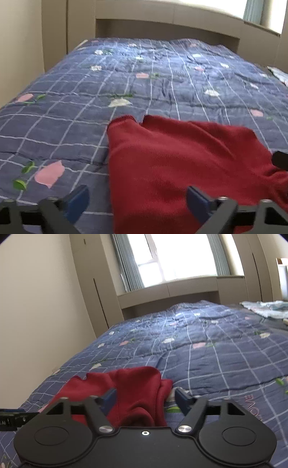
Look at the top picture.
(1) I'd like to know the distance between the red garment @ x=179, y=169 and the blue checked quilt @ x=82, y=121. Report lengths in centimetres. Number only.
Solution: 22.5
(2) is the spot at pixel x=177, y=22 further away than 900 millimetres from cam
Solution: Yes
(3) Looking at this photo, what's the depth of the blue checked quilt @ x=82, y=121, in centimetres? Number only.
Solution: 37.1
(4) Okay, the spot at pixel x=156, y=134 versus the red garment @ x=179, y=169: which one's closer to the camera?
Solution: red garment @ x=179, y=169
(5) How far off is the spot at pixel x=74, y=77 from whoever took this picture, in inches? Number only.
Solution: 22.3
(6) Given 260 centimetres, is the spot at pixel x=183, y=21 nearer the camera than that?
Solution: Yes
